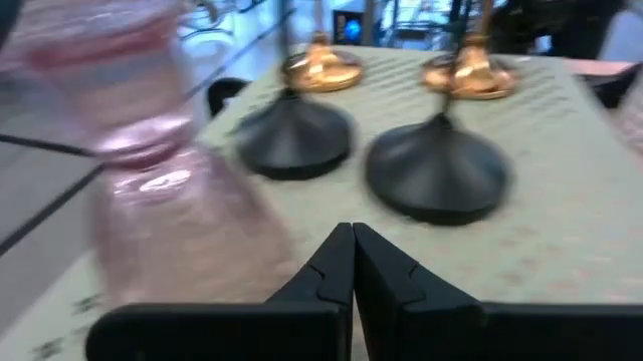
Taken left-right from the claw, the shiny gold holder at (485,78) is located 9.7 centimeters right.
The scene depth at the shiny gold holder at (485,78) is 21.5 centimeters.
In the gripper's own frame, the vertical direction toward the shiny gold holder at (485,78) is up.
